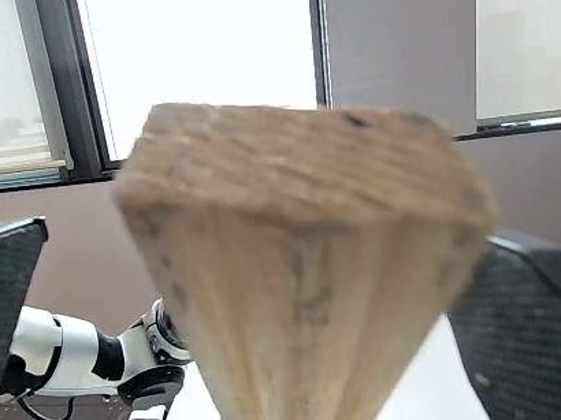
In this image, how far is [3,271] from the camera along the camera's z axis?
76mm

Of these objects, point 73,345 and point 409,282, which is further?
point 73,345

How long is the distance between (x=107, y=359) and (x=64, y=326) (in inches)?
2.36

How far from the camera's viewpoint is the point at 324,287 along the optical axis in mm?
57

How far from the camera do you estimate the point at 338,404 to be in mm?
77

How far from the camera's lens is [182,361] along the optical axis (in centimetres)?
49.4

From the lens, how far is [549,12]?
1452 mm

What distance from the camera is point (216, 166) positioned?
2.06 inches

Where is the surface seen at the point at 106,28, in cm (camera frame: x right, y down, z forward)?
(-66.3, -69.3, 152.2)

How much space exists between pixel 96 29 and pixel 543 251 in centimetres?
177.7

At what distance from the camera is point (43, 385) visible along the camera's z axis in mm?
364

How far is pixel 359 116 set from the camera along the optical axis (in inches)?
2.44

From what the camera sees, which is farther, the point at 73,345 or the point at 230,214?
the point at 73,345

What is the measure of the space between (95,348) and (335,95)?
1.262m

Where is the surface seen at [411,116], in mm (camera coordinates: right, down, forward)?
(19, -14, 64)

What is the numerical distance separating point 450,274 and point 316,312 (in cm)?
2.0

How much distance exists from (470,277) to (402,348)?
19 mm

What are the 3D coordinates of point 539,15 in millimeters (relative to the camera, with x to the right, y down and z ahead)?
(852, -643, 1455)

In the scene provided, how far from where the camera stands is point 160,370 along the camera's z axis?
0.466m

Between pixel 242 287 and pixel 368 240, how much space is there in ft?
0.059

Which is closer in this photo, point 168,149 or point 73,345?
point 168,149
